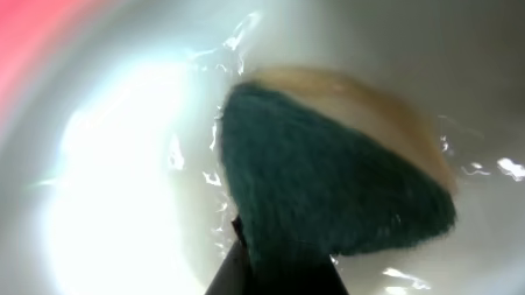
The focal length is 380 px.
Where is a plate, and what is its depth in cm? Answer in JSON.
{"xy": [106, 209], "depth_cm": 8.5}
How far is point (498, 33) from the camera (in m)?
0.082
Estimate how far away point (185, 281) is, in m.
0.096
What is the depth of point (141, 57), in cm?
7.3
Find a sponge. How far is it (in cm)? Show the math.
Location: (338, 178)
Edge pixels: (326, 70), (346, 255)
Size in pixels = √((346 − 326)² + (255 − 70)²) = 186 px
True size ≈ 4.2 cm
Depth = focal length × true size ÷ size in pixels = 380 × 4.2 ÷ 186 = 8.6 cm
